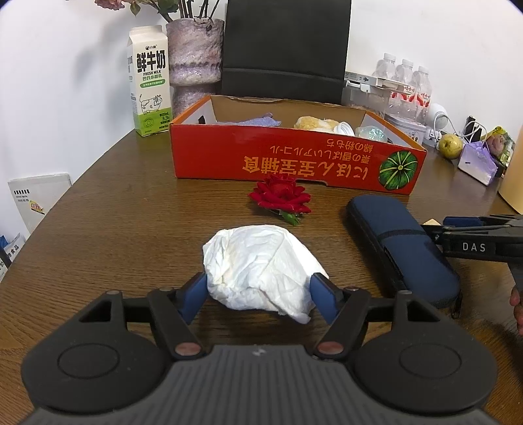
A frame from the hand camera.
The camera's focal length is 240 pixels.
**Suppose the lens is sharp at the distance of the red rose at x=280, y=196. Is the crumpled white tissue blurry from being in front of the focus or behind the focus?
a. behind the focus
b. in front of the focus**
b

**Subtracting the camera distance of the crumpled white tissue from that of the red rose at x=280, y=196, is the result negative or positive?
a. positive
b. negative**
a

